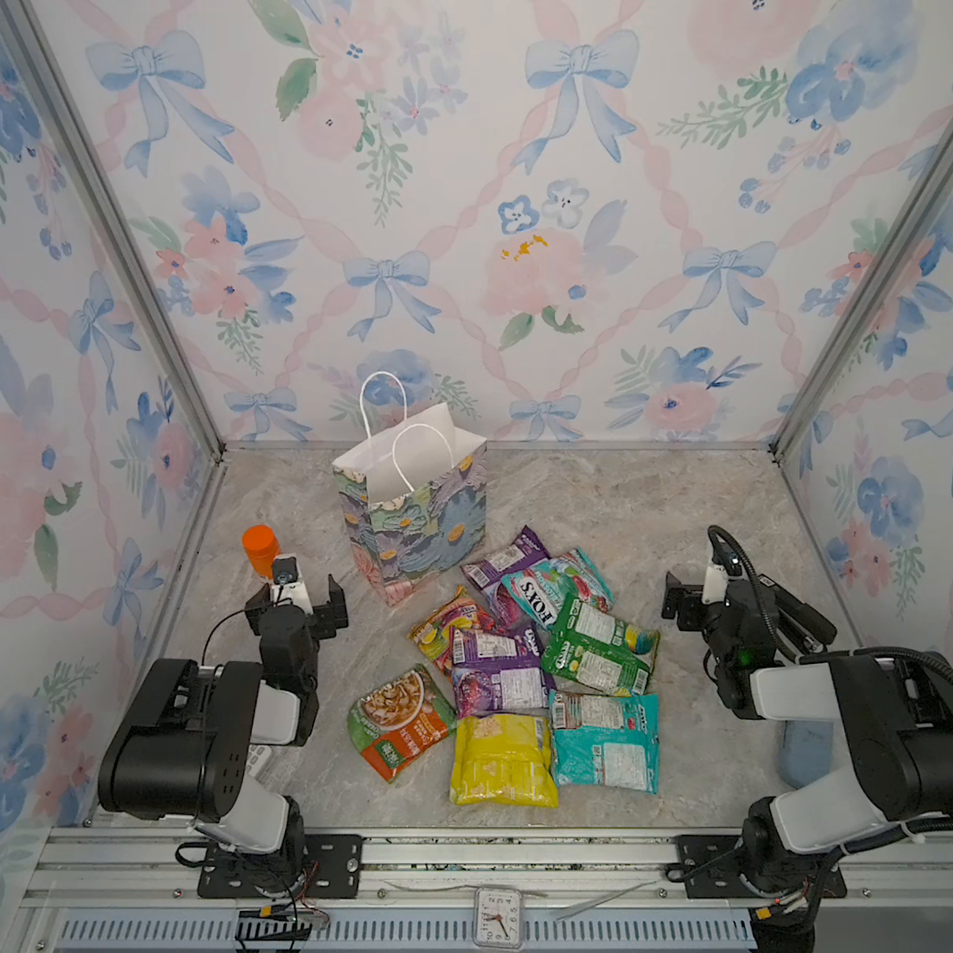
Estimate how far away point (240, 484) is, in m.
1.182
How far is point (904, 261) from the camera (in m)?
0.921
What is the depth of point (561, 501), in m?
1.147
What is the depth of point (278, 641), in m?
0.701
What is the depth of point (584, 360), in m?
1.119
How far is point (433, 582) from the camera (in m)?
1.020
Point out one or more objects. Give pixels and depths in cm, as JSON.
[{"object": "purple candy packet", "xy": [527, 550], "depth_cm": 103.1}, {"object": "orange Fox's lemon candy packet", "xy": [434, 634], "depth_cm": 92.9}]
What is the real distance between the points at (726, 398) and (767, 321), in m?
0.173
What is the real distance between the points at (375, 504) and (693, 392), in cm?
72.1
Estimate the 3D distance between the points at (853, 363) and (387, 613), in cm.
93.1
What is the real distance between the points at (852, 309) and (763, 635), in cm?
63.3
